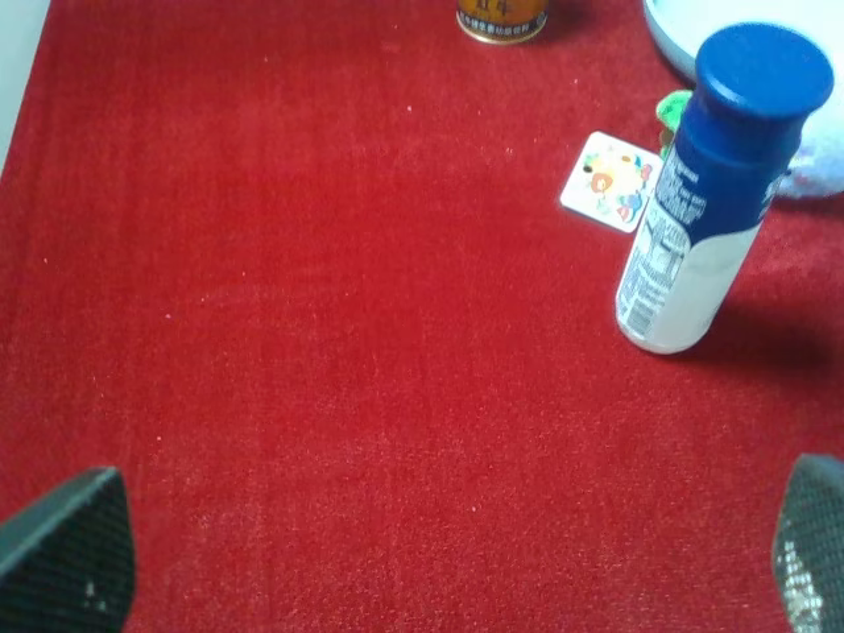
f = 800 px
1. Along the camera axes (x right, y down, z forward), how far is the bottle from the camera in each direction? Give signed values in centimetres.
12.1, -8.8, 29.4
